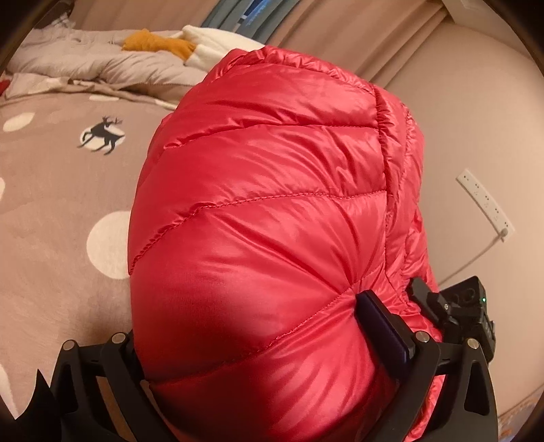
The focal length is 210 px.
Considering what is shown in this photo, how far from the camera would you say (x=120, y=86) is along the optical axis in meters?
0.27

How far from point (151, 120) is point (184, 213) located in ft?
1.15

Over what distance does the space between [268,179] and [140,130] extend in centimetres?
31.5

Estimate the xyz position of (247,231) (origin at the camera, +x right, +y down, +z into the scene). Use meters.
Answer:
(-0.008, -0.001, 0.065)

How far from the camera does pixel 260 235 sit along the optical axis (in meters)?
0.07

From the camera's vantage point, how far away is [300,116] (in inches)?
3.38

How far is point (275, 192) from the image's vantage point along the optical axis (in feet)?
0.24

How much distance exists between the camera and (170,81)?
0.30 meters

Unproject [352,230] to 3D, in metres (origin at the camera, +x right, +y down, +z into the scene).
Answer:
(0.033, -0.002, 0.083)

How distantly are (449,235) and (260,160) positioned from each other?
102.6 cm

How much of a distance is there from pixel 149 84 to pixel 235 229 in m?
0.45

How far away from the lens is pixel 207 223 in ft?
0.21

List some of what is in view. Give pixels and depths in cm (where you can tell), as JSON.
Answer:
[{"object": "orange-and-white plush", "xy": [163, 44]}, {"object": "brown cover", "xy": [51, 211]}, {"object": "shiny red quilted puffer jacket", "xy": [272, 211], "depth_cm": 6.9}, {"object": "power strip", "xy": [482, 203]}]

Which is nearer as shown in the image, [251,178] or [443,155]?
[251,178]

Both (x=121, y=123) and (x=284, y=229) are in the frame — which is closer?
(x=284, y=229)

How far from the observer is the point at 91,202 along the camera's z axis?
145mm

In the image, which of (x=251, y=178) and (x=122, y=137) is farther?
(x=122, y=137)

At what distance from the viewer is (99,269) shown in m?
0.12
